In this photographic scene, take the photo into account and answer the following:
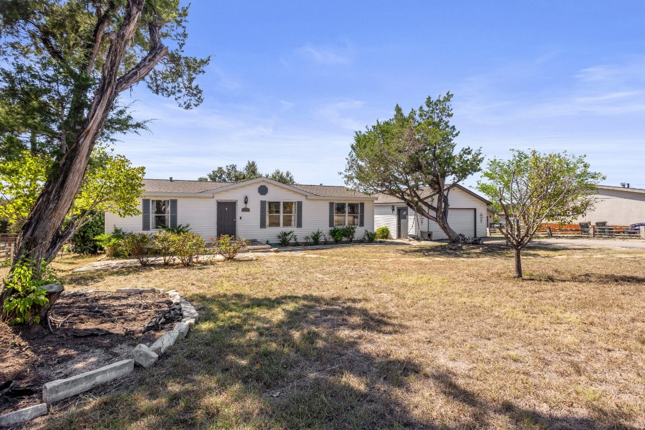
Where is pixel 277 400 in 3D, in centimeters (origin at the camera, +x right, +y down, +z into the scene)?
(-38, 158, 264)

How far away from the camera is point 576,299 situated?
5922mm

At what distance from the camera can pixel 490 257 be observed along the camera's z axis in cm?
1238

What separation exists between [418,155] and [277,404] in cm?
1432

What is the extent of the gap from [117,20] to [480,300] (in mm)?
8462

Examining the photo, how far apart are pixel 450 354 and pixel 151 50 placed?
23.8ft

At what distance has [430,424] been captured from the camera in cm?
231

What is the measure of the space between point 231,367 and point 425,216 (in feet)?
50.0

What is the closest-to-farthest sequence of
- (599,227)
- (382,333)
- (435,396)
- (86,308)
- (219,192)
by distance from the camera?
(435,396) < (382,333) < (86,308) < (219,192) < (599,227)

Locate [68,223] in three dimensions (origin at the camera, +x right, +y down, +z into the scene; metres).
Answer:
(-5.62, 0.18, 6.85)

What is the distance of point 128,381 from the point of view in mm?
2943

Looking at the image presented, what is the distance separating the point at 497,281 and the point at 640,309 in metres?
2.65

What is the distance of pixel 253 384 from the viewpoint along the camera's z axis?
288 centimetres

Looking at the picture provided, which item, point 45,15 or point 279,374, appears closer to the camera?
point 279,374

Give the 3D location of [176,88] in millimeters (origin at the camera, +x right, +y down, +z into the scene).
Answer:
(-3628, -3149, 7695)

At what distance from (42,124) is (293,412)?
213 inches

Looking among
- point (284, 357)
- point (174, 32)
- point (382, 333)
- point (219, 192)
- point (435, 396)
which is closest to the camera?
point (435, 396)

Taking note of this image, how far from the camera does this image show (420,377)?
3.02 meters

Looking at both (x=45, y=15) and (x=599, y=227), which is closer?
(x=45, y=15)

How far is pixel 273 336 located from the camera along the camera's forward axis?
4.04m

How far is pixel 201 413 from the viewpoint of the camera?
2.43 meters

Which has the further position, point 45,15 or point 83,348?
point 45,15

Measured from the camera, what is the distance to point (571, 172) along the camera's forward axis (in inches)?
485
